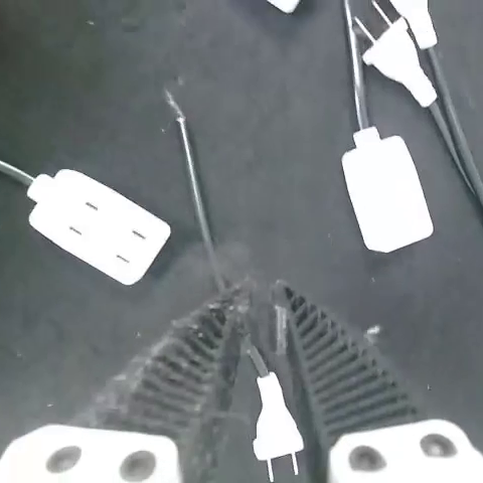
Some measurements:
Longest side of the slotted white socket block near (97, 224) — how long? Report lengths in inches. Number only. 2.3
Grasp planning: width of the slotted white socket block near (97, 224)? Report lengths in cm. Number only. 3.1
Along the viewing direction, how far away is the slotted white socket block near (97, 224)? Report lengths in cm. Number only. 18.9
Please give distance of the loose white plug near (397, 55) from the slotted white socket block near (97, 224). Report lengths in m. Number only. 0.155
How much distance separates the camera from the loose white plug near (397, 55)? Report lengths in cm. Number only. 21.6
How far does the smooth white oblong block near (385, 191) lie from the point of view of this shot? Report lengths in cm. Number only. 21.9
